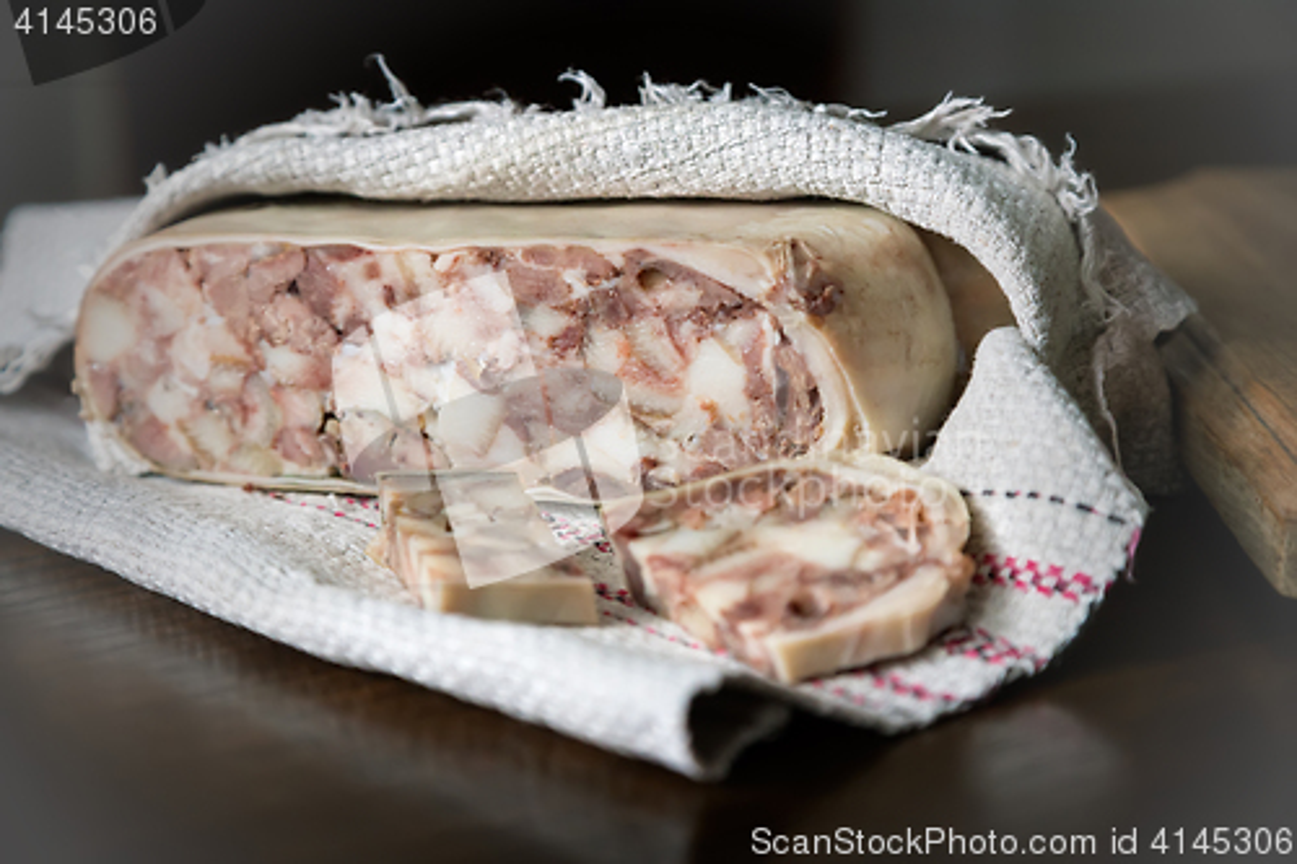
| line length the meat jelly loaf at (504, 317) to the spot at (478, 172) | 0.036 m. |
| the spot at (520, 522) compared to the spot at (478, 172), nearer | The spot at (520, 522). |
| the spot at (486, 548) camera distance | 0.352 m. |
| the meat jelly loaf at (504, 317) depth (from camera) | 0.407 m. |
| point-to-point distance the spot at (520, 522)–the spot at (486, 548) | 0.014 m. |
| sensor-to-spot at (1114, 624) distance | 0.359 m. |
